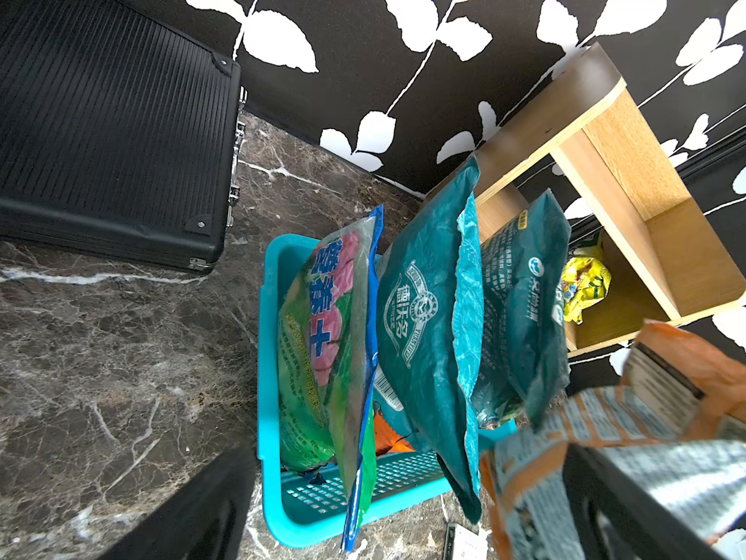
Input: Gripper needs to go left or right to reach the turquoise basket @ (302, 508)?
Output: left
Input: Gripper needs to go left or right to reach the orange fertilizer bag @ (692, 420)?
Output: right
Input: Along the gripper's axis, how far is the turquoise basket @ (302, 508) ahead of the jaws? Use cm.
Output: 9.9
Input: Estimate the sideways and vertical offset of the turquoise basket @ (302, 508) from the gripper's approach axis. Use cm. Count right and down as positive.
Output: [-9.2, 19.7]
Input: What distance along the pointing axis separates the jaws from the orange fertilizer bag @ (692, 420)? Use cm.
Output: 7.2
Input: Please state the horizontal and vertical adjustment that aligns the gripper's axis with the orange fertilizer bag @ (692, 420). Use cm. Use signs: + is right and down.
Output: [16.7, 6.8]
